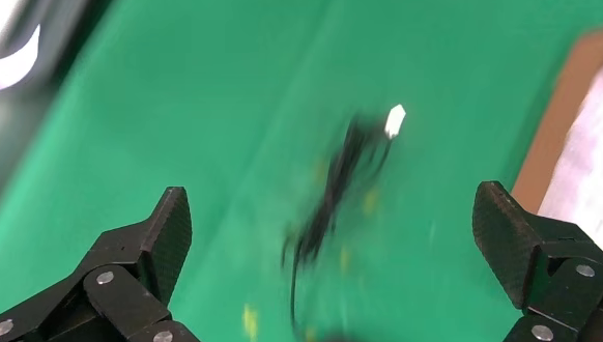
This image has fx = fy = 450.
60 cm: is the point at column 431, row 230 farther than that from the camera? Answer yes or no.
No.
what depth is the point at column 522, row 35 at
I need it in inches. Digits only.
17.6
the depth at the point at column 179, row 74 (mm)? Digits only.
372
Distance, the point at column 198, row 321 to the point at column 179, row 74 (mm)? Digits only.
207
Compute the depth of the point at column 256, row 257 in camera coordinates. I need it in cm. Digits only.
38.9
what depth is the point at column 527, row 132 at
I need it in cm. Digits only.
44.9
